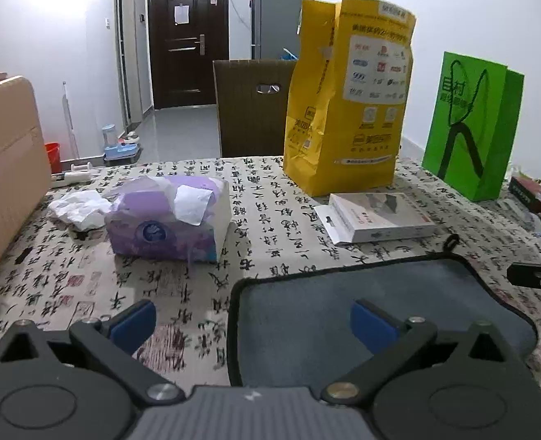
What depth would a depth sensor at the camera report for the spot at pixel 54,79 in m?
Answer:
1.941 m
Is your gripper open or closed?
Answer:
Open
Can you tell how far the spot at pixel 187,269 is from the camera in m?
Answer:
0.327 m
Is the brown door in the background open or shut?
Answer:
Shut
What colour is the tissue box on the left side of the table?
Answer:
Purple and white
